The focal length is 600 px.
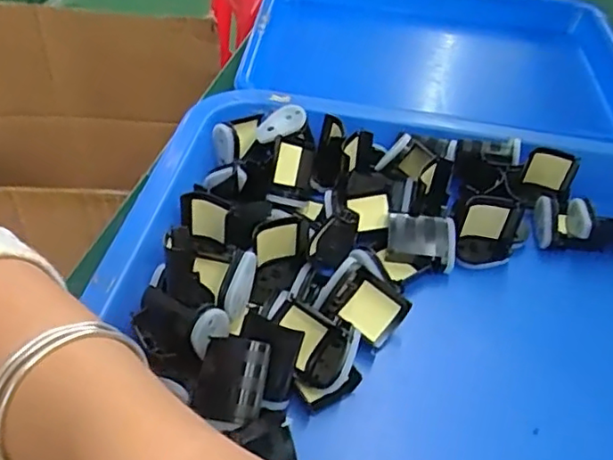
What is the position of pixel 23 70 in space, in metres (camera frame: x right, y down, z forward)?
(-0.439, -0.247, 0.929)

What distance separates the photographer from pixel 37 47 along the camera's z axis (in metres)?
0.91

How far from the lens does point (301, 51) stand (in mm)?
663

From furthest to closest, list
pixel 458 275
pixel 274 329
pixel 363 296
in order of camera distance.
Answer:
pixel 458 275, pixel 363 296, pixel 274 329

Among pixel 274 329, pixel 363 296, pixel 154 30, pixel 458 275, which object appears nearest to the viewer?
pixel 274 329

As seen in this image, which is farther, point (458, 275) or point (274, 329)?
point (458, 275)

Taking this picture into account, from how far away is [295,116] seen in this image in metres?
0.39

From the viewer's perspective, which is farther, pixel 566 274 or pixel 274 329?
pixel 566 274

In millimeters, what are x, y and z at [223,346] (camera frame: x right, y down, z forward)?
(-38, 54, 277)

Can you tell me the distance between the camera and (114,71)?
37.48 inches

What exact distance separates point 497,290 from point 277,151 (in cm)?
16.5

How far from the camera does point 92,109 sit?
3.226ft

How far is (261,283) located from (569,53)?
0.45m

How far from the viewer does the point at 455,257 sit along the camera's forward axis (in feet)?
1.19

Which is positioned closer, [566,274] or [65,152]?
[566,274]

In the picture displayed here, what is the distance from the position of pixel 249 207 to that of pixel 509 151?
0.17 meters

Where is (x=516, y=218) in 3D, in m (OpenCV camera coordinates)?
(0.126, -0.007, 0.360)

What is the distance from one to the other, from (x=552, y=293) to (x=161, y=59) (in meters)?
0.75

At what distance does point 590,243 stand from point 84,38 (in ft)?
2.62

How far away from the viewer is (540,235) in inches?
14.86

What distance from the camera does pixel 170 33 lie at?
36.26 inches

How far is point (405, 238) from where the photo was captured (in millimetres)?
370

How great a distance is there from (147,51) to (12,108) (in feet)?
0.78
